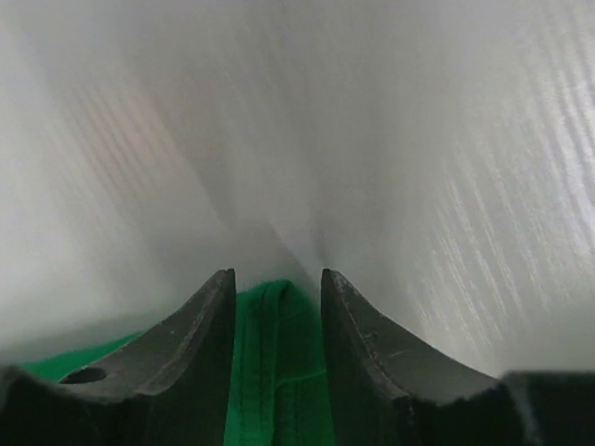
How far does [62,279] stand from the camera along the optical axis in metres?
0.20

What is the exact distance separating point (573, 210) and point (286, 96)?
84 millimetres

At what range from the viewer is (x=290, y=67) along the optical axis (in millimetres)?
144

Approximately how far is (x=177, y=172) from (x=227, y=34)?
4.7 centimetres

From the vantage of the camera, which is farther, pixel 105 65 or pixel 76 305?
pixel 76 305

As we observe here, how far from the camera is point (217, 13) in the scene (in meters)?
0.14

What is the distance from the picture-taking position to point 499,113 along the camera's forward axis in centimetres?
13.3

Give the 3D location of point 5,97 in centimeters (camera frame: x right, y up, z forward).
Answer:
(-10.4, 4.5, 17.6)

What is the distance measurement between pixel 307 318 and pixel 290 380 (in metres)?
0.02

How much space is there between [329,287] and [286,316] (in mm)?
42

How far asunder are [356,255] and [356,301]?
0.04 meters

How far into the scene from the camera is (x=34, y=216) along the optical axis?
0.19m

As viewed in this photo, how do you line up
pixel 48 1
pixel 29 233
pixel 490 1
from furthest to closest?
pixel 29 233
pixel 48 1
pixel 490 1

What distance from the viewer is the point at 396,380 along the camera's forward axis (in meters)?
0.07

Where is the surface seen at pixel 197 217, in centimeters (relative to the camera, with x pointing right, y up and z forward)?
(-3.4, 0.2, 16.9)

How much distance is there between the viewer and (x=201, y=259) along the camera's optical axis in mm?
174

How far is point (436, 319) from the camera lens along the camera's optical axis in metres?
0.16

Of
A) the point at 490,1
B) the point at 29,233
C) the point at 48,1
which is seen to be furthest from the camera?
the point at 29,233

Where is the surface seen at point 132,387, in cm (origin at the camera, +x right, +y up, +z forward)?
(-2.2, -2.2, 6.7)

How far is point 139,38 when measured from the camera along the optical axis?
15.3 cm

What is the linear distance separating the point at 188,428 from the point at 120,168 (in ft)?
0.39

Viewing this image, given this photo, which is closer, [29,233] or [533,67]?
[533,67]

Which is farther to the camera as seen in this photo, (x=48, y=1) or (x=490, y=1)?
(x=48, y=1)
